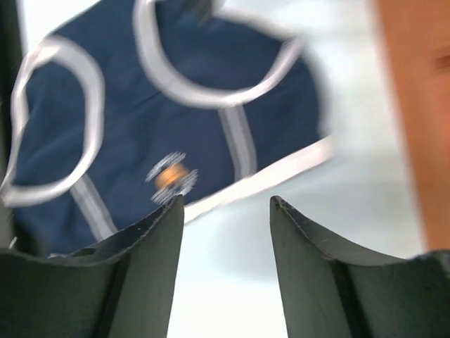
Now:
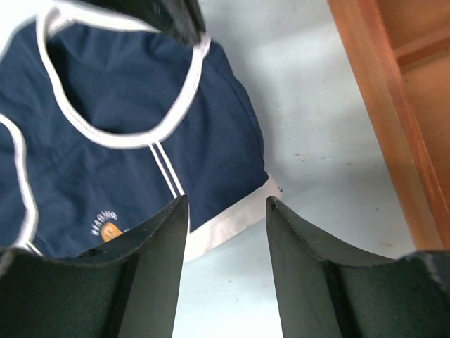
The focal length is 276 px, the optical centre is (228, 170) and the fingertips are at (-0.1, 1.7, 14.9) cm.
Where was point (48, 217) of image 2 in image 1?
[108, 157]
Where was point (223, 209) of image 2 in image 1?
[283, 156]
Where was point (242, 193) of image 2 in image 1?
[300, 145]
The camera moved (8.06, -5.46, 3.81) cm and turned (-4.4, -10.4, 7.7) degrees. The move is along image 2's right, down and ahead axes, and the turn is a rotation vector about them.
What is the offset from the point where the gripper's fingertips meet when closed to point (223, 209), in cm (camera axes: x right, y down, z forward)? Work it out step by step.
In image 1: (283, 156)
Lens distortion: small
Without the rotation = (283, 156) rotated by (4.4, 10.4, -7.7) degrees = (334, 122)
Shift in x = 334 − 223 = 111 px
Pixels from centre = 334 − 228 = 106 px
Depth = (focal length × move right − pixels from centre × move ahead) ÷ shift = (276 × 8.06 − 106 × 3.81) ÷ 111 = (2224.56 − 403.86) ÷ 111 = 1820.7 ÷ 111 = 16.4 cm
Right of the camera = (x − centre x) × depth ÷ focal length = (223 − 228) × 16.4 ÷ 276 = -0.3 cm
Down from the camera = (y − centre y) × depth ÷ focal length = (209 − 170) × 16.4 ÷ 276 = 2.3 cm
From the fingertips = (right, down, depth) − fingertips = (-0.3, 2.3, 16.4) − (-0.1, 1.7, 14.9) = (-0.2, 0.6, 1.5) cm
Between the fingers? maybe
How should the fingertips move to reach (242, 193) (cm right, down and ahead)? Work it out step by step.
In image 1: (300, 145)
Lens distortion: small
Without the rotation = (300, 145) rotated by (4.4, 10.4, -7.7) degrees = (352, 107)
Shift in x = 352 − 242 = 110 px
Pixels from centre = 352 − 228 = 124 px
Depth = (focal length × move right − pixels from centre × move ahead) ÷ shift = (276 × 8.06 − 124 × 3.81) ÷ 110 = (2224.56 − 472.44) ÷ 110 = 1752.12 ÷ 110 = 15.9 cm
Right of the camera = (x − centre x) × depth ÷ focal length = (242 − 228) × 15.9 ÷ 276 = 0.8 cm
Down from the camera = (y − centre y) × depth ÷ focal length = (193 − 170) × 15.9 ÷ 276 = 1.3 cm
From the fingertips = (right, down, depth) − fingertips = (0.8, 1.3, 15.9) − (-0.1, 1.7, 14.9) = (0.9, -0.4, 1.0) cm
Between the fingers? maybe
